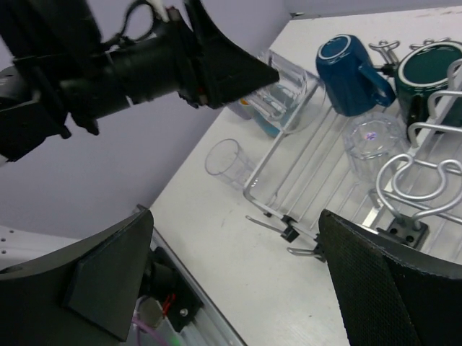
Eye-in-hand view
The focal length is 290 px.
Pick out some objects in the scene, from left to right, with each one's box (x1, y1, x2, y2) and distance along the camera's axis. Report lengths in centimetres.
1. clear glass cup: [205, 138, 256, 190]; 59.4 cm
2. metal dish rack: [244, 59, 462, 264]; 53.0 cm
3. blue mug: [316, 35, 396, 117]; 41.5 cm
4. clear glass cup: [343, 112, 408, 184]; 33.2 cm
5. dark green mug: [395, 41, 462, 127]; 33.7 cm

